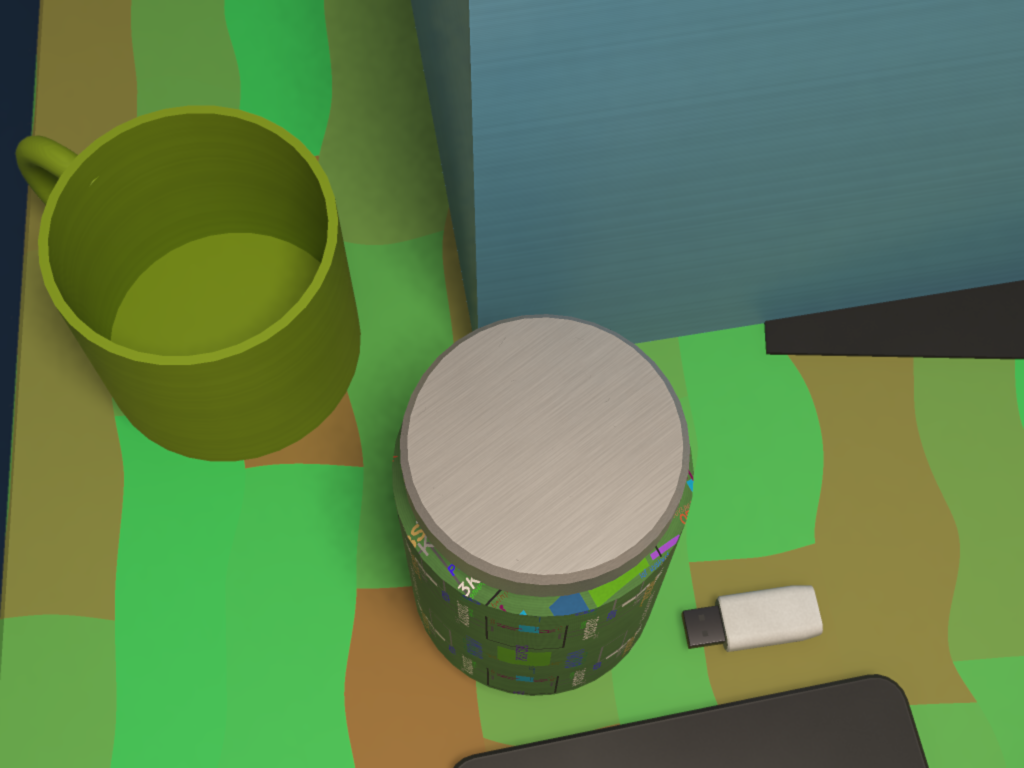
The physical width of the plug located at x=755, y=619 comes out to 18 mm.
The length of the plug located at x=755, y=619 is about 44 mm.
The jar located at x=540, y=499 measures 78 mm across.
The distance between the lens and the jar located at x=540, y=499 is 357 mm.
The mug located at x=201, y=276 is approximately 88 mm in width.
The mug located at x=201, y=276 is at a depth of 519 mm.
